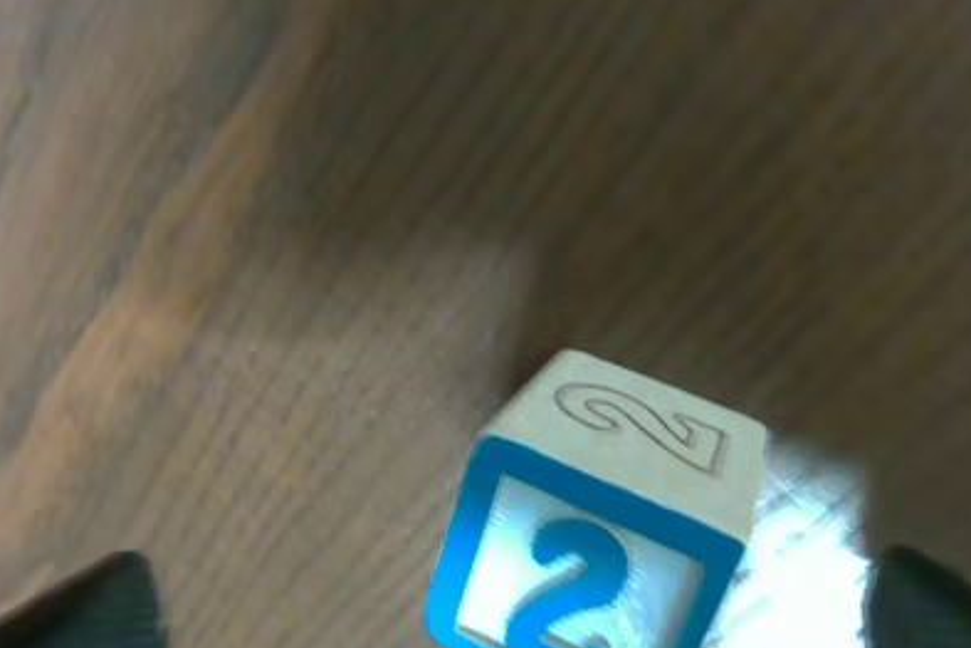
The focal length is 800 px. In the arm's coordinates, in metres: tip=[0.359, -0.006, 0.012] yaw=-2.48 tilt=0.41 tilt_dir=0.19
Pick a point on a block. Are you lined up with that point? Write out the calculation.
Block: pixel (604, 510)
Spot straight below the gripper: (500, 612)
Gap right in the image ≈ 0.013 m
Gap up in the image ≈ 0.019 m
Image right, in the arm's axes = (cos(yaw), sin(yaw)) = (cos(-2.48), sin(-2.48)) = (-0.789, -0.614)
Image up, in the arm's axes = (-sin(yaw), cos(yaw)) = (0.614, -0.789)
Move = gap right · image right + gap up · image up = 0.013 · (-0.789, -0.614) + 0.019 · (0.614, -0.789) = (0.001, -0.023) m
New position = tip + move = (0.359, -0.006) + (0.001, -0.023) = (0.360, -0.029) m
Distance to move = √(0.001² + (-0.023)²) = 0.023 m
Lined up (within 0.02 m)? 0.023 ≥ 0.02, so no
